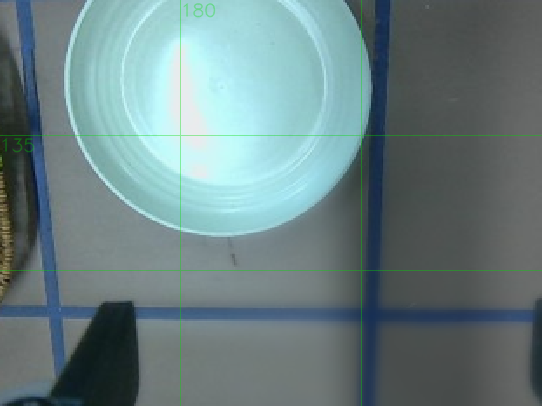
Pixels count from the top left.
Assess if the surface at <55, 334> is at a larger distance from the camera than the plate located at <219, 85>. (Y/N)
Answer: Y
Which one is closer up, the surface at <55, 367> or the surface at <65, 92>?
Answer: I'd say the surface at <65, 92>.
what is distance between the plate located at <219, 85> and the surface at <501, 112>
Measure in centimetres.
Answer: Close to 19.3 centimetres.
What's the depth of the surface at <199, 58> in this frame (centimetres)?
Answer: It's about 43.5 centimetres away.
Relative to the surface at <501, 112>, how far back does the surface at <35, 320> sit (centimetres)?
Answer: Roughly 7.4 centimetres farther from the camera.
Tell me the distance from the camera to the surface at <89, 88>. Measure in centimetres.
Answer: It's about 43.3 centimetres away.
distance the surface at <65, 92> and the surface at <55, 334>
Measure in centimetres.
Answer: Estimated: 19.1 centimetres.
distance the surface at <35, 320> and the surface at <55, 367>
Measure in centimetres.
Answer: Around 4.2 centimetres, point to point.
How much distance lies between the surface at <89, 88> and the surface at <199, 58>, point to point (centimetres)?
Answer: The distance is about 7.5 centimetres.
